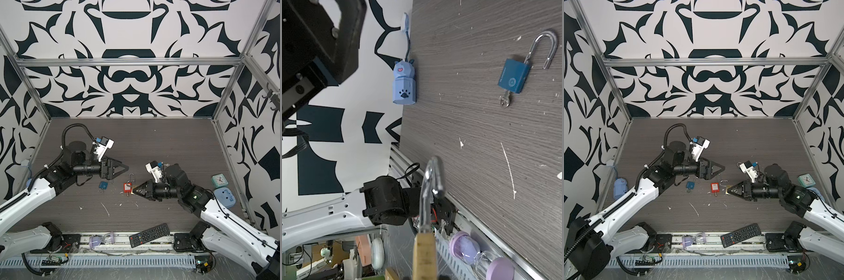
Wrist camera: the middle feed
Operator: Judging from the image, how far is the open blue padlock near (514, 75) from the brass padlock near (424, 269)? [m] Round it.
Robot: They're about 0.28 metres apart.
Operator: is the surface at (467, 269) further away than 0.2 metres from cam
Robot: yes
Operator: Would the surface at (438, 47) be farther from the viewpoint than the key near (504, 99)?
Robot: yes
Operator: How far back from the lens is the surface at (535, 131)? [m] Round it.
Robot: It's about 0.27 metres away.
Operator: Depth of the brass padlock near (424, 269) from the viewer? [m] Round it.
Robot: Roughly 0.07 metres from the viewpoint.
